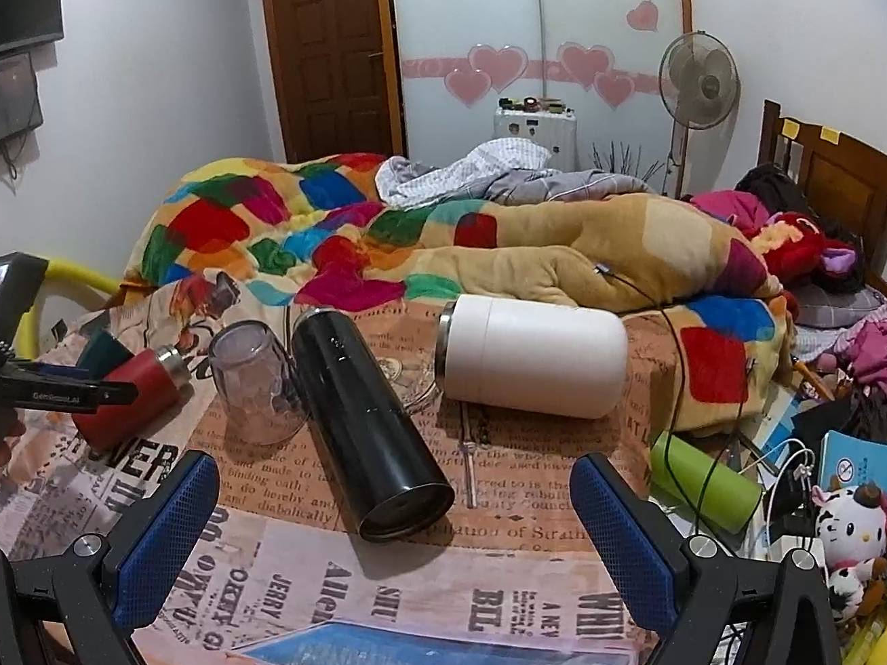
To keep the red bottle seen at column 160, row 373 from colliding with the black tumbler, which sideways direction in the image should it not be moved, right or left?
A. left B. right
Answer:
B.
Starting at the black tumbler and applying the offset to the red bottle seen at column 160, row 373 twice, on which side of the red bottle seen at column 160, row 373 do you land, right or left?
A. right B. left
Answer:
B.
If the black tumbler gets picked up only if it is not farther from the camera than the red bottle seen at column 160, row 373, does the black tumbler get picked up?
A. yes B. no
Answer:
A.
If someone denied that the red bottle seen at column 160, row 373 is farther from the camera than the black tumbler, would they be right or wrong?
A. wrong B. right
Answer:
A.
